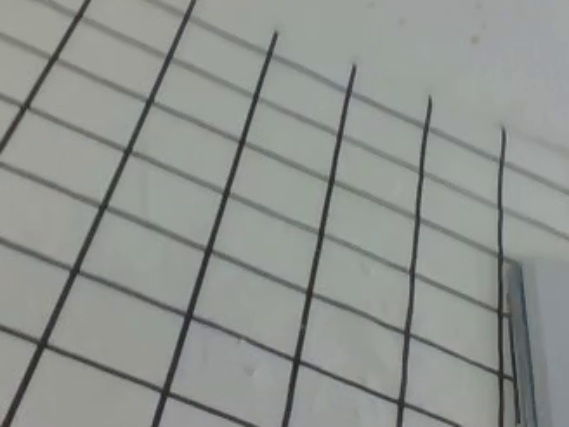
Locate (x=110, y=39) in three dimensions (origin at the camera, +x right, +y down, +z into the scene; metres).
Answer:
(-0.092, -0.092, 0.561)

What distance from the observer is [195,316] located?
450mm

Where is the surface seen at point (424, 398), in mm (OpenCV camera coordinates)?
(63, 83, 469)

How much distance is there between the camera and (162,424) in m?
0.404

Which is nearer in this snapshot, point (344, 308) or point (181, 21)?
point (344, 308)

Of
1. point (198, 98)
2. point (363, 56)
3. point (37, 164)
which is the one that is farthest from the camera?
point (363, 56)

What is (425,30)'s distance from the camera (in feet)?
1.967

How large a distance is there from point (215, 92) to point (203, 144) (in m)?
0.044

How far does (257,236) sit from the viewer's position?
1.640ft

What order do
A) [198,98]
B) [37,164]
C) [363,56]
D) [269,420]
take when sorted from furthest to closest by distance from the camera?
[363,56]
[198,98]
[37,164]
[269,420]

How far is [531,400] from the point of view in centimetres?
49.4

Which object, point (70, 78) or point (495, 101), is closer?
point (70, 78)

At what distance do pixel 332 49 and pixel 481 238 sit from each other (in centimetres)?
14.4

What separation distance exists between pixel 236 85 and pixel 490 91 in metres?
0.154

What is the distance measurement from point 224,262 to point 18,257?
94mm

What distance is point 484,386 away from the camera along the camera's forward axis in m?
0.490

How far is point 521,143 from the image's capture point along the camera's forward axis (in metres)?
0.645

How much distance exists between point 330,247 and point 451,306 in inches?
2.67

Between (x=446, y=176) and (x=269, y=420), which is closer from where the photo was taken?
(x=269, y=420)

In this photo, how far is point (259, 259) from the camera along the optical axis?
49.0 cm

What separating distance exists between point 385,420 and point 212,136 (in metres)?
0.176

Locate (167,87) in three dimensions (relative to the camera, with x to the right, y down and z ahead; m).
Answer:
(-0.061, -0.066, 0.551)

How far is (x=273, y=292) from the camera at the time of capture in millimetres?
478
